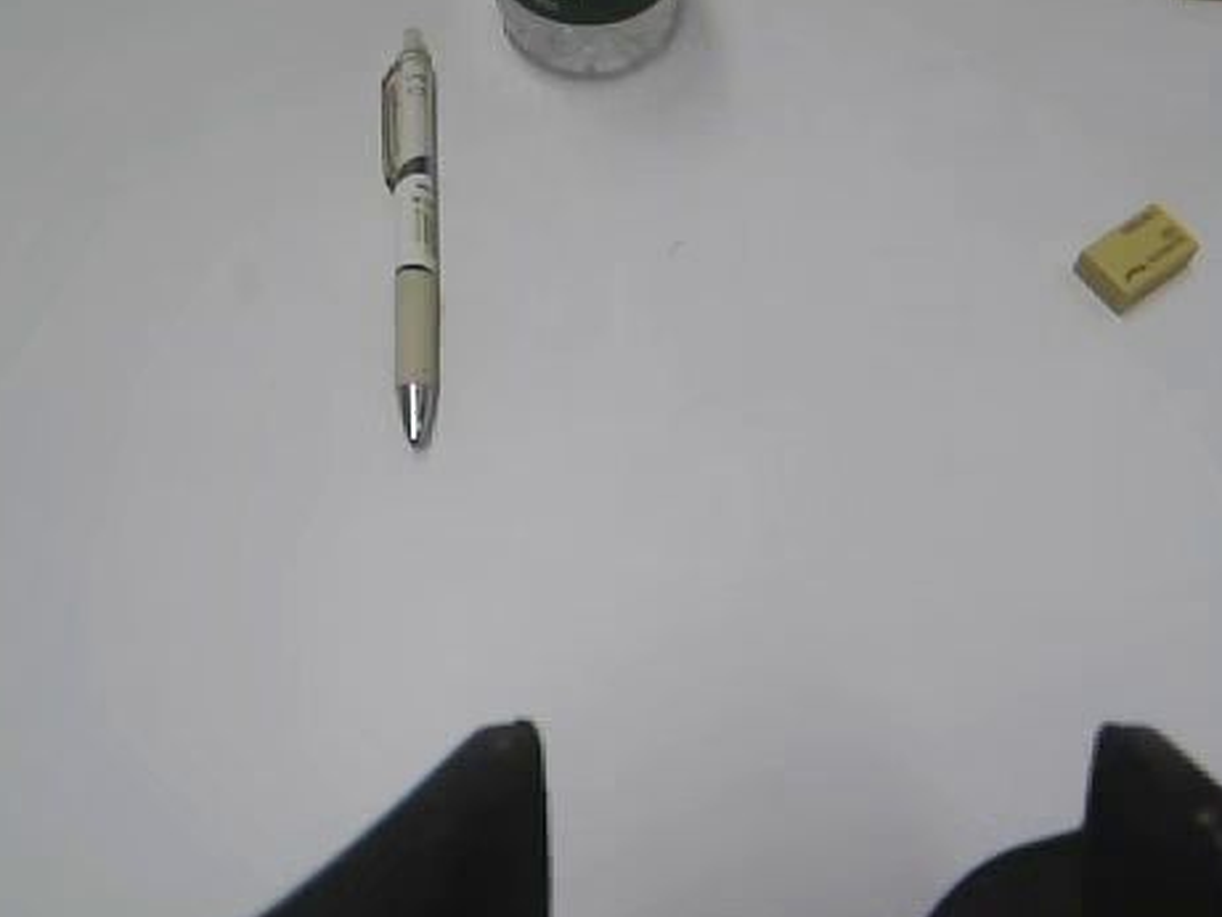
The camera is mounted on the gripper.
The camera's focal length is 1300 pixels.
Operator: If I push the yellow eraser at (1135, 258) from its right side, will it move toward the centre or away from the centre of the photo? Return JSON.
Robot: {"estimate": "toward the centre"}
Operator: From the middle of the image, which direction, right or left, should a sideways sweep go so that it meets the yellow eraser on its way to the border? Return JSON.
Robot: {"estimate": "right"}
